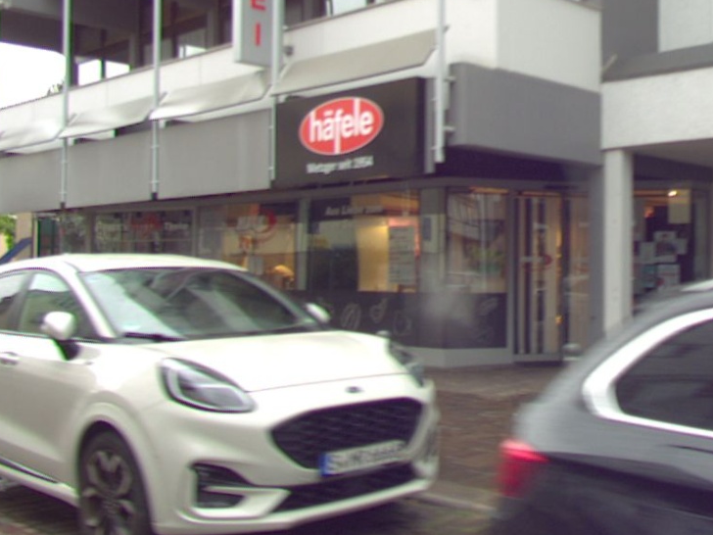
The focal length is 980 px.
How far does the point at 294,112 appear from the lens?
11910 millimetres

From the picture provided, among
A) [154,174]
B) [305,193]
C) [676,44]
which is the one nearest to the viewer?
[676,44]

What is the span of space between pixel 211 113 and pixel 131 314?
9.90 meters

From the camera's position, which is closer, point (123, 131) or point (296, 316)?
point (296, 316)

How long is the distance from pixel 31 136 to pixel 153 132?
3.89 meters

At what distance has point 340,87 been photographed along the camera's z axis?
12640 millimetres

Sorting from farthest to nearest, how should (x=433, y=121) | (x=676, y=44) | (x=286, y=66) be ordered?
(x=286, y=66) > (x=676, y=44) > (x=433, y=121)

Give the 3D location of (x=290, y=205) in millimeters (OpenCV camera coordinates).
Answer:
(-1036, -1006, 16724)

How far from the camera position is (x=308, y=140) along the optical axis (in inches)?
459

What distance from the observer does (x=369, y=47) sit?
36.9 ft

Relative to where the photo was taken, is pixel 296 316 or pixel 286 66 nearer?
pixel 296 316

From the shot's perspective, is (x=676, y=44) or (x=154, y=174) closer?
(x=676, y=44)

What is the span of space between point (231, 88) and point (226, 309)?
6839 millimetres

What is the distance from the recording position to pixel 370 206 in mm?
14816

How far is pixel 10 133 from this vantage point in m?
19.0

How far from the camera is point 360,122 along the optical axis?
10.9 m

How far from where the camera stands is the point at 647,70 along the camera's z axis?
439 inches

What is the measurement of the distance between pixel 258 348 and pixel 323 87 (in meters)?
8.19

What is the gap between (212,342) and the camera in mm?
5091

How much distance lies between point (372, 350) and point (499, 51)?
6.02 metres

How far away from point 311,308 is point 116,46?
55.9ft

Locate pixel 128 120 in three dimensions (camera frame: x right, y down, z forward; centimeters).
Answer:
(-324, -212, 1516)

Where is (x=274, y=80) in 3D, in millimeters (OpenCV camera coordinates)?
(-963, -2249, 12447)
